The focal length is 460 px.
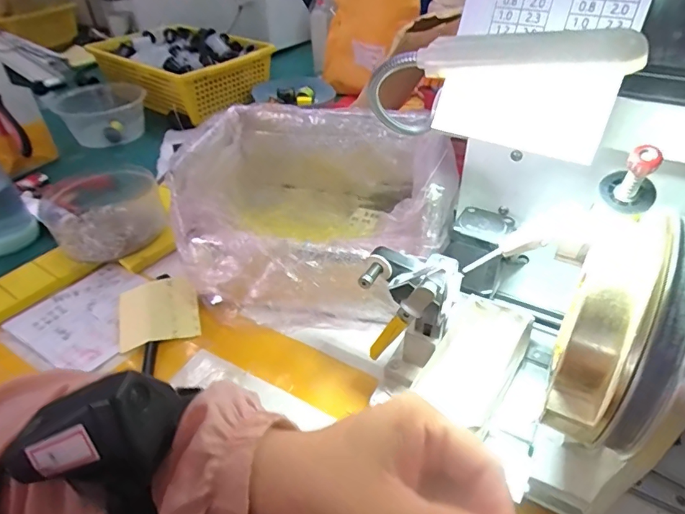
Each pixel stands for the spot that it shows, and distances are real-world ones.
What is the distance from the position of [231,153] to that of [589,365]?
0.399 meters

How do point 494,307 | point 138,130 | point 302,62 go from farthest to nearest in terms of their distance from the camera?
point 302,62 > point 138,130 > point 494,307

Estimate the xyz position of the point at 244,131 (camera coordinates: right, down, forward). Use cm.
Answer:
(-10.8, -13.9, 50.8)

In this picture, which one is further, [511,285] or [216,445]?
[511,285]

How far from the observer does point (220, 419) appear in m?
0.204

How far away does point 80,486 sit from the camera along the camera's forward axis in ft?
0.691

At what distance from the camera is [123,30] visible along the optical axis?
64.68 inches

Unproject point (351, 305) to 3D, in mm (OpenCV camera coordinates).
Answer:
(8, 45, 421)

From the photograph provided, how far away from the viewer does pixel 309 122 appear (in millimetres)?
496

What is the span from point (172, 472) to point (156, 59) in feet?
3.536

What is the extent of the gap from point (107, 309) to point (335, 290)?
10.19 inches

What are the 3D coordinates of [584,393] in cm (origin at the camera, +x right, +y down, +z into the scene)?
(10.7, 6.0, 20.3)

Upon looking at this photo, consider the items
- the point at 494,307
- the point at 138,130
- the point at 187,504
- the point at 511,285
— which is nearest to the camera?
the point at 187,504

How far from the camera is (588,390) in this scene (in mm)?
202

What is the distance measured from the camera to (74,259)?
1.749 feet

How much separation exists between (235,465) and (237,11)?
4.708 ft

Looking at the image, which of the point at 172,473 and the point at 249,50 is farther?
the point at 249,50

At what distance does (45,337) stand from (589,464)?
0.493 metres

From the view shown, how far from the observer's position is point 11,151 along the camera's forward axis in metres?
0.822

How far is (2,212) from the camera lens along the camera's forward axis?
632 millimetres

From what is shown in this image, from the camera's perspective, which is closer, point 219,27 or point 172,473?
point 172,473

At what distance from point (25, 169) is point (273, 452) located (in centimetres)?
92.3

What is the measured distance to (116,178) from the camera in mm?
704
